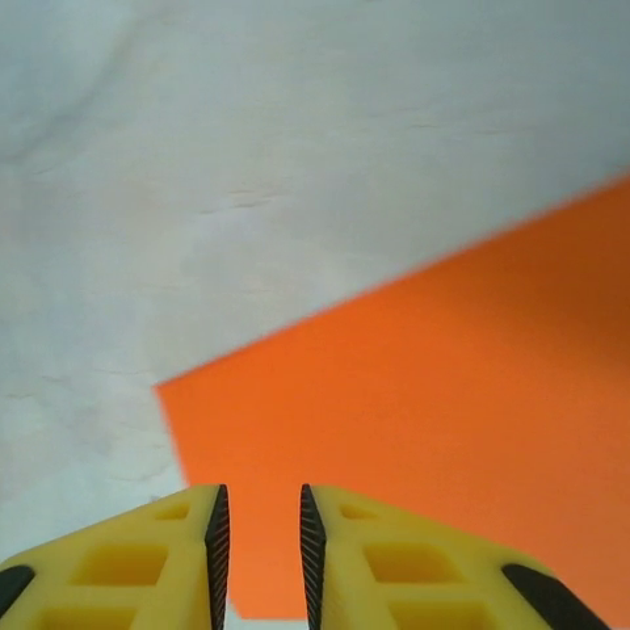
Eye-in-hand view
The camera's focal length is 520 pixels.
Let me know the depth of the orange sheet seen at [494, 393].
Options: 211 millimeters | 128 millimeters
128 millimeters
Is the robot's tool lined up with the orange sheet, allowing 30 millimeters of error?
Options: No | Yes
No
